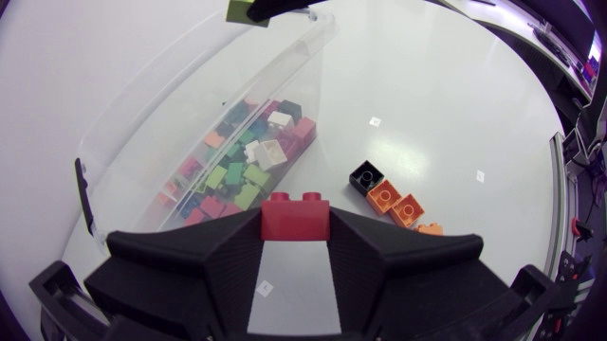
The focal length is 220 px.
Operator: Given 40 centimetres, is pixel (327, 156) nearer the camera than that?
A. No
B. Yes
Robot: B
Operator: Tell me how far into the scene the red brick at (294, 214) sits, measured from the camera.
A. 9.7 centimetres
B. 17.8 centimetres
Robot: A
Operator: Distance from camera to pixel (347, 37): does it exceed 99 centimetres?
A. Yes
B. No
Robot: B
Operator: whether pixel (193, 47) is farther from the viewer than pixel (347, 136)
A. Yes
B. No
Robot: B
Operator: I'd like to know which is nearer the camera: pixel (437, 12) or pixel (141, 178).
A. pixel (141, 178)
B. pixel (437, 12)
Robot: A
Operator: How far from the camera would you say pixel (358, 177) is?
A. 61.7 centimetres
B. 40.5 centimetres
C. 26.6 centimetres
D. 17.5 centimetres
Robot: C
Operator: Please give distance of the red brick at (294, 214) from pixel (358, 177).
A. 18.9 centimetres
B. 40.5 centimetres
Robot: A
